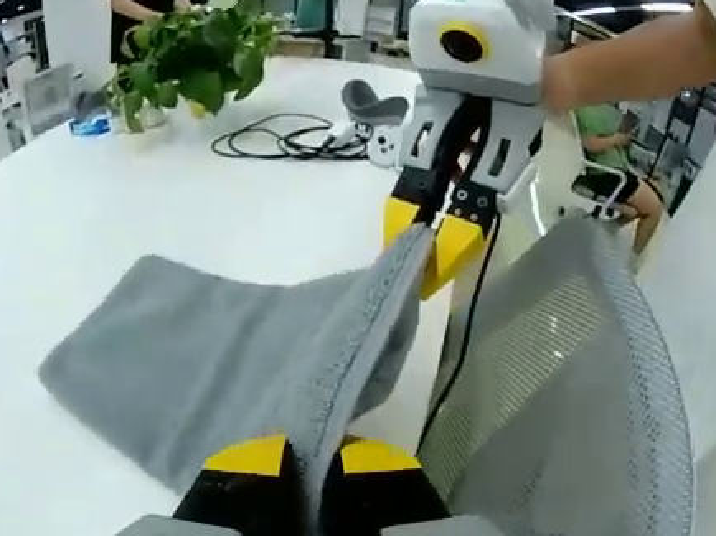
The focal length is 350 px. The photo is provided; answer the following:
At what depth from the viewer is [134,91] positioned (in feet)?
1.793

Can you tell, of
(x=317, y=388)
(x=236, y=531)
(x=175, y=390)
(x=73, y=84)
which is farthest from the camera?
(x=73, y=84)

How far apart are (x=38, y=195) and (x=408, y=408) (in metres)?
0.735

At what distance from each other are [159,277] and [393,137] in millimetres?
453

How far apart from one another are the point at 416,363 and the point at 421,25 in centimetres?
26.8

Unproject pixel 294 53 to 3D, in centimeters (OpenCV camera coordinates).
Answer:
(-38.0, -139.4, 193.6)

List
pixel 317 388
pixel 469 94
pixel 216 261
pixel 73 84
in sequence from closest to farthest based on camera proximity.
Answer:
pixel 317 388 < pixel 469 94 < pixel 216 261 < pixel 73 84

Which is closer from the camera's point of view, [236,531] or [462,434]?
[236,531]

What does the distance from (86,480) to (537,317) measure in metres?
0.388

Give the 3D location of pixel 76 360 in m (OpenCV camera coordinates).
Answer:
(-0.238, 0.079, 0.220)

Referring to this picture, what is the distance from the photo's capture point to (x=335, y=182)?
0.542m

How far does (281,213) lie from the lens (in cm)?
46.1

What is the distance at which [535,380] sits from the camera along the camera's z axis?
0.758ft

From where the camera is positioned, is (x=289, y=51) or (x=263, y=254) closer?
(x=263, y=254)

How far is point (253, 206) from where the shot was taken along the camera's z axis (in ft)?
1.531

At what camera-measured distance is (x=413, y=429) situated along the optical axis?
0.852 feet

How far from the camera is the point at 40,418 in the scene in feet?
0.639

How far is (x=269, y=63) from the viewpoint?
139.4 cm

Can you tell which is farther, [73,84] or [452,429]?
[73,84]

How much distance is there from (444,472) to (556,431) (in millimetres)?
93

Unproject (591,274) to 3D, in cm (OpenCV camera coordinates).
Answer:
(17.9, 0.4, 22.4)

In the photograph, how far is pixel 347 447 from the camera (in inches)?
3.55

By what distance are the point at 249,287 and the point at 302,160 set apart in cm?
33.4
